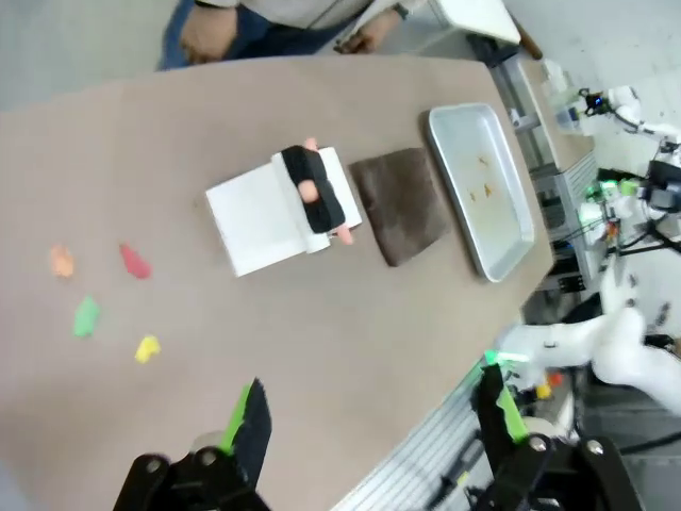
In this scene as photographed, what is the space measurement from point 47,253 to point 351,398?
0.407 metres

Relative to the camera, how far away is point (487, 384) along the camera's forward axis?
0.114 m

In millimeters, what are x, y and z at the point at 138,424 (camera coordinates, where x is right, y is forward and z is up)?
(-205, 330, -165)

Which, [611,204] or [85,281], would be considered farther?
[611,204]

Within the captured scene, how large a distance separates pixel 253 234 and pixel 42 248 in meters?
0.227

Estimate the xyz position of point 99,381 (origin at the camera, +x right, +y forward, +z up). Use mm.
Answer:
(-236, 314, -118)

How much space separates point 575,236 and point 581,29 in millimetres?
2255

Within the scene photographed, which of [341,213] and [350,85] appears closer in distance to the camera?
[341,213]

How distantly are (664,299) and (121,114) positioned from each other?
398.1cm

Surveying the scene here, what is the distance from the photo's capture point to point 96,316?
12.67 inches

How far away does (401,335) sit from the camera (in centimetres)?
57.1

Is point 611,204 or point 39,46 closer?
point 39,46

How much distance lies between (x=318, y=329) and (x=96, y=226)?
0.290 metres

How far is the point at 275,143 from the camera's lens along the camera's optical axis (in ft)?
1.570

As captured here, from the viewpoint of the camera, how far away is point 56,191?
30.7 cm

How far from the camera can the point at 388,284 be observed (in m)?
0.569

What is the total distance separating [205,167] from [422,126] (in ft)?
1.418

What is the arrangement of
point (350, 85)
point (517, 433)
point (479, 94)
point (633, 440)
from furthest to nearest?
point (633, 440)
point (479, 94)
point (350, 85)
point (517, 433)

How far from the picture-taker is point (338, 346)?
49.7 cm

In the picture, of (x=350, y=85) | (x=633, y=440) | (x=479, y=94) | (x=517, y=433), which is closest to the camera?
(x=517, y=433)

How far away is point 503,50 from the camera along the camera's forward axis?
296.8 cm

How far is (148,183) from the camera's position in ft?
1.217

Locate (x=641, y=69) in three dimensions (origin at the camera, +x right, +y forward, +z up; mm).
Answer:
(2550, 2263, 1626)
